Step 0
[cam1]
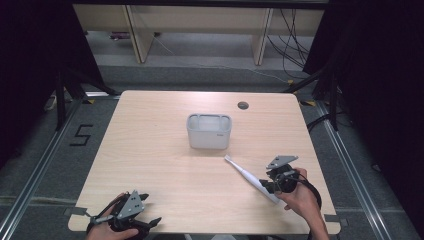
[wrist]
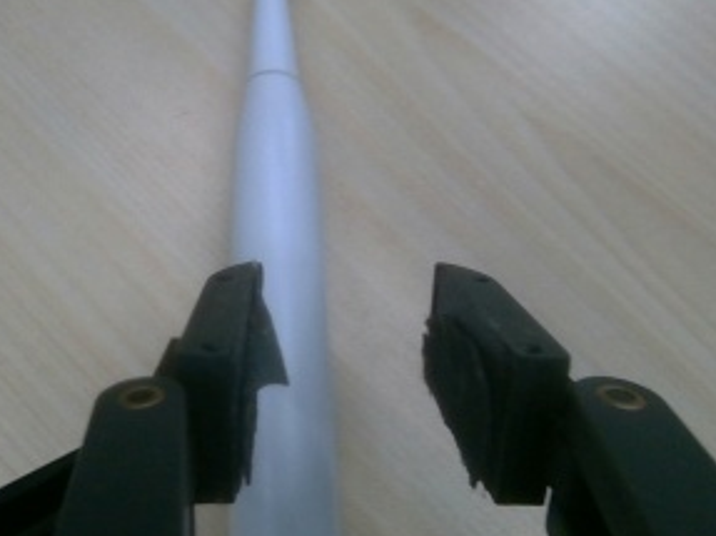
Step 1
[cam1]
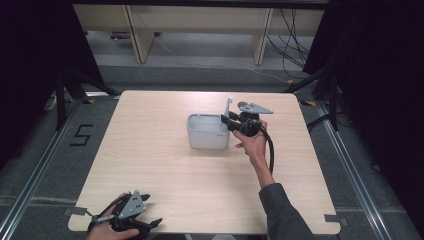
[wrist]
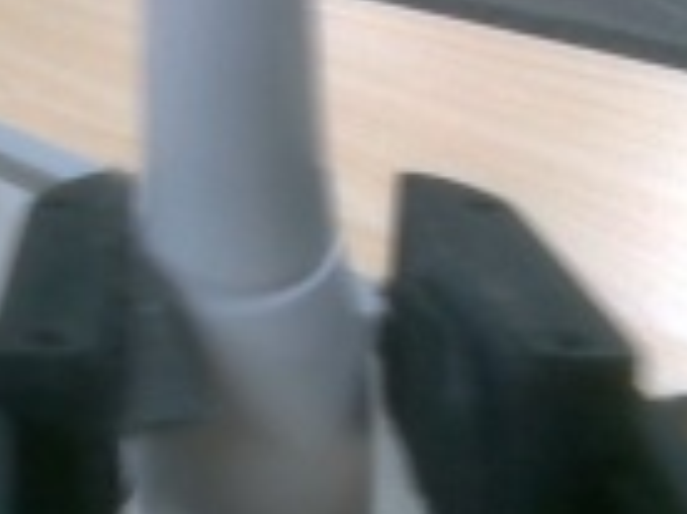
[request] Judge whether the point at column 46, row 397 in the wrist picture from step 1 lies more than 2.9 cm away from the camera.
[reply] Yes
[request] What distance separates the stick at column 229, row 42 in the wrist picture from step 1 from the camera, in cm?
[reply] Roughly 8.1 cm.
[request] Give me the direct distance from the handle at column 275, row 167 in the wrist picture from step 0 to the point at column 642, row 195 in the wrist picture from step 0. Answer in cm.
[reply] About 12.3 cm.
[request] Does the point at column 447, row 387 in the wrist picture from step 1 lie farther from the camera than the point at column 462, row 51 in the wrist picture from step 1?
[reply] No
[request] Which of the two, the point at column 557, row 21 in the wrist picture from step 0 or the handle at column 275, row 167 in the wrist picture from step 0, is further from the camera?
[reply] The point at column 557, row 21 in the wrist picture from step 0 is further away.
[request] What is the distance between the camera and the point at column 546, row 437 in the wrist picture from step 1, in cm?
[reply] Looks like 7.7 cm.
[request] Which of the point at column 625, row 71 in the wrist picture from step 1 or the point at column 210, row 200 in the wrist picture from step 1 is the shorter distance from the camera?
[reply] The point at column 210, row 200 in the wrist picture from step 1 is nearer the lens.
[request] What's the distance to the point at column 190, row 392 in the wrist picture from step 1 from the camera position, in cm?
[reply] Close to 8.7 cm.
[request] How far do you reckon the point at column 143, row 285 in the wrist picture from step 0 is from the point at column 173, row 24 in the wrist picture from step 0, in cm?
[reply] My estimate is 9.0 cm.
